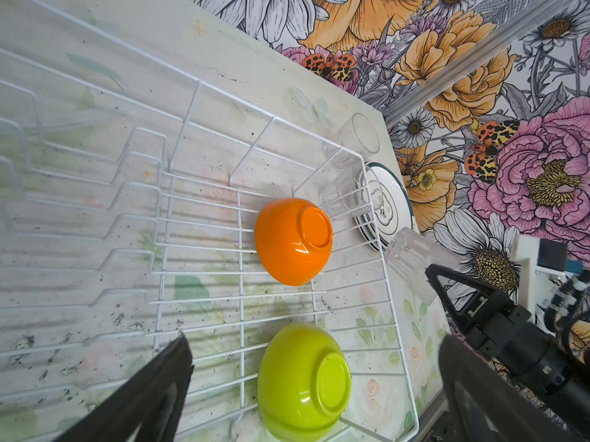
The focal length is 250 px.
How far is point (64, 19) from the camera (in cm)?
28.1
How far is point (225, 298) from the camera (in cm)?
28.5
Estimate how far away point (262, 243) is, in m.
0.312
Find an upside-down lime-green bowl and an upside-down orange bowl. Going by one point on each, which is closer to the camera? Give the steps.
Upside-down lime-green bowl: pixel (304, 381), depth ≈ 25.2 cm
Upside-down orange bowl: pixel (293, 241), depth ≈ 30.4 cm
Comparison: 25.2 < 30.4
Answer: upside-down lime-green bowl
